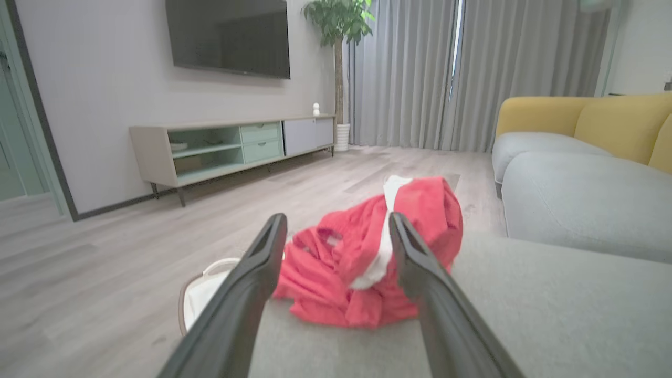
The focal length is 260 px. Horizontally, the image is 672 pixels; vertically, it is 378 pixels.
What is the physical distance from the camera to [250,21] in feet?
6.96

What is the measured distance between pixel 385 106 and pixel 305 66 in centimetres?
134.2

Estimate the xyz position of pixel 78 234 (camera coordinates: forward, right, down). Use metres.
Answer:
(1.325, -1.394, 0.185)

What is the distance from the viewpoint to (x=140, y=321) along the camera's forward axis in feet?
2.53

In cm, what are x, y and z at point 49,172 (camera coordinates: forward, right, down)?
(134.8, -160.6, -15.8)

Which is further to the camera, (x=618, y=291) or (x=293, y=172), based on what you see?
(x=293, y=172)

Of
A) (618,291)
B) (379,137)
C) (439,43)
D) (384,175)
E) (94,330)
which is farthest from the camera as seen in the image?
(379,137)

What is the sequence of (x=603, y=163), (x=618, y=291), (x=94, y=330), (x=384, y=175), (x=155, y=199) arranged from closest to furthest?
(x=618, y=291)
(x=94, y=330)
(x=603, y=163)
(x=155, y=199)
(x=384, y=175)

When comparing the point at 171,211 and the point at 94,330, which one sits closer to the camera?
the point at 94,330

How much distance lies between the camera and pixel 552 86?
280.8 cm

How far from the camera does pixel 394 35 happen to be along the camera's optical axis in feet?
11.21

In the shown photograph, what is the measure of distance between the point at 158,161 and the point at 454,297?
1.91 meters

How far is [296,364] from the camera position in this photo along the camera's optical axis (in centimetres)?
23.7

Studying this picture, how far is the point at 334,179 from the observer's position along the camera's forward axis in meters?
2.20

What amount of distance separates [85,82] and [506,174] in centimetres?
239.2

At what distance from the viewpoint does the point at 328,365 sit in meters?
0.23

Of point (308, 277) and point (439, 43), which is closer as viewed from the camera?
point (308, 277)

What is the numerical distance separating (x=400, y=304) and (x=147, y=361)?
0.74 m

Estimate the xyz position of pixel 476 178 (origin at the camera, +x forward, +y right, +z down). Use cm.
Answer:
(215.0, 118.2, -18.5)

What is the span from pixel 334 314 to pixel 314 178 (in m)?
2.01

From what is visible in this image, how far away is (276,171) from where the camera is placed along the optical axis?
8.159 ft

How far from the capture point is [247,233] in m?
1.31

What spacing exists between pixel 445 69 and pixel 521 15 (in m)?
0.92
